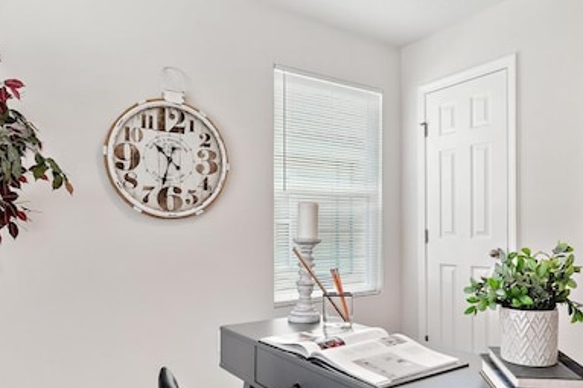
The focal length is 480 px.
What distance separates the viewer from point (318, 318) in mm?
1945

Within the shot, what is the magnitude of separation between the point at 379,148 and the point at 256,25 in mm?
1231

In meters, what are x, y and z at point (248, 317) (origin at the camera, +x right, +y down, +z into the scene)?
(-0.26, 0.75, 2.90)

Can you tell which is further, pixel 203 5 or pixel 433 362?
pixel 203 5

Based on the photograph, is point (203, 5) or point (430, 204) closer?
point (203, 5)

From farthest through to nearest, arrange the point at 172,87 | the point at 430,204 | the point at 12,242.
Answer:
the point at 430,204, the point at 172,87, the point at 12,242

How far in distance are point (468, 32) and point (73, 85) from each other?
8.01ft

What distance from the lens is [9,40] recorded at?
2349 millimetres

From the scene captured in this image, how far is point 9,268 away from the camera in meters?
2.26

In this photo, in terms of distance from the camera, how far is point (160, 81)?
108 inches

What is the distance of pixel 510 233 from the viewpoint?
9.52ft

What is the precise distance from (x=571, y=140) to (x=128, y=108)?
7.86 feet

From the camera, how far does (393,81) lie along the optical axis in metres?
3.75

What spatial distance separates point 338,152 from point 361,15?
2.94 ft

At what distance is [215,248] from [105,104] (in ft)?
3.10

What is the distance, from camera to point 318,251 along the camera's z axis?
3.31 meters

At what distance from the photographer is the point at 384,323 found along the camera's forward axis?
139 inches

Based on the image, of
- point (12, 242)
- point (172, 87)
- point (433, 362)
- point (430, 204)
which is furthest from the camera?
point (430, 204)

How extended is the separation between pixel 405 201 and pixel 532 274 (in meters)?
2.56

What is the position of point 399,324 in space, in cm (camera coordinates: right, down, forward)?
(84, 102, 362)

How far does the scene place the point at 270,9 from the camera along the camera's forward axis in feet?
10.3

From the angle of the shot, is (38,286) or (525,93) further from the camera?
(525,93)

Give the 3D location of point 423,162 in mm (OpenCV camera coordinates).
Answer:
(973, -226, 3523)
